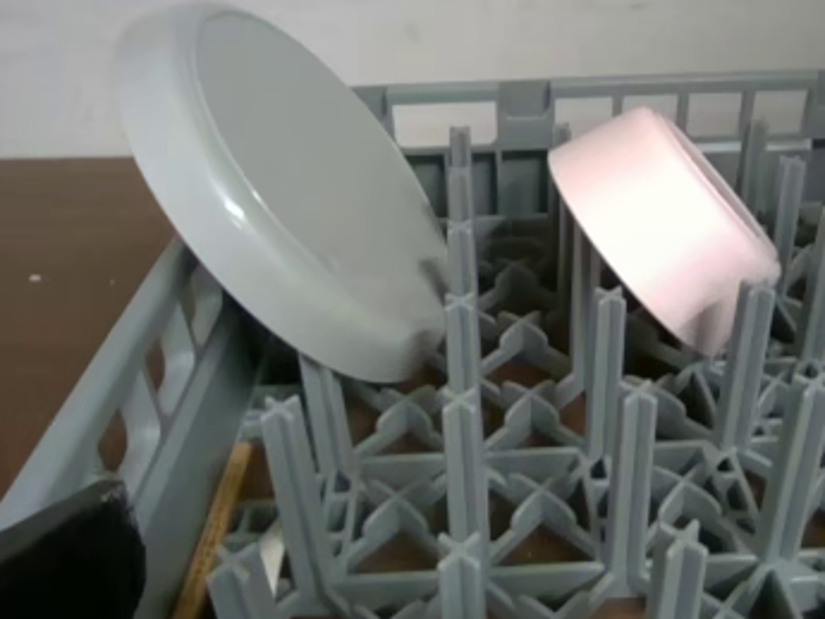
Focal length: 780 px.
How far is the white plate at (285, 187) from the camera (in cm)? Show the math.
True size ≈ 16.3 cm
Edge pixels: (145, 18), (425, 354)
Size in the image = √((425 - 145)² + (354 - 18)²) = 437 px
Distance from the camera = focal length · true size / size in the image = 780 · 16.3 / 437 = 29.1 cm
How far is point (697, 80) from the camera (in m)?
0.462
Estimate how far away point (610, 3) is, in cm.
57.6
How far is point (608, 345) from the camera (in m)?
0.282
